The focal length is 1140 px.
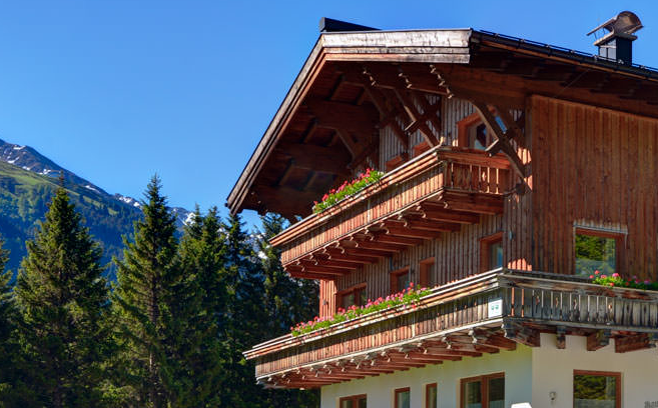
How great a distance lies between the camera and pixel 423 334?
27.7 meters

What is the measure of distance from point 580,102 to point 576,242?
11.5 ft

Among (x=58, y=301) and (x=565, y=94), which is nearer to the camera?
(x=565, y=94)

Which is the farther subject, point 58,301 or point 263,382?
point 58,301

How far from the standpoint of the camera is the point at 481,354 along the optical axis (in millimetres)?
28164

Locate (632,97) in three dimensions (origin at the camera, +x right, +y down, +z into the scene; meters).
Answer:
(7.60, -2.69, 28.12)

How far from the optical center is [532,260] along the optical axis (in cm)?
2665

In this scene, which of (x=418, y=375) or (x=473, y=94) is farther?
(x=418, y=375)

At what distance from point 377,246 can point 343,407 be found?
728 centimetres

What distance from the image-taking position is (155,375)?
51.5 m

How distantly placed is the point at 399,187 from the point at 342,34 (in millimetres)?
4760

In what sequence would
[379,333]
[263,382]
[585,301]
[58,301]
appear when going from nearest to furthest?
[585,301] → [379,333] → [263,382] → [58,301]

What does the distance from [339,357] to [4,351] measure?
78.0ft

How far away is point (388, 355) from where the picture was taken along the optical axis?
30.4 m

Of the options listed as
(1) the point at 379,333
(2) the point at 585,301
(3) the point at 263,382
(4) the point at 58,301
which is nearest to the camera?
(2) the point at 585,301

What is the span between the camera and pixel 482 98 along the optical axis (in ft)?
88.0

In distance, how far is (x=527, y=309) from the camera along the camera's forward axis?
79.7 ft

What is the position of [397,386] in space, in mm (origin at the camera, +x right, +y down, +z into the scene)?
(2013, 5439, 33580)

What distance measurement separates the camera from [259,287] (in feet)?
190

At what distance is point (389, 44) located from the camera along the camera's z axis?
28591 mm

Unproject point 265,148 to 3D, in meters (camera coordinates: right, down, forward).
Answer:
(-2.16, -1.91, 39.95)

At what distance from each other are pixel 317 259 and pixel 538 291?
45.1 ft

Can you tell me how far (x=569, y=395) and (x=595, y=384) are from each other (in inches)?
35.4
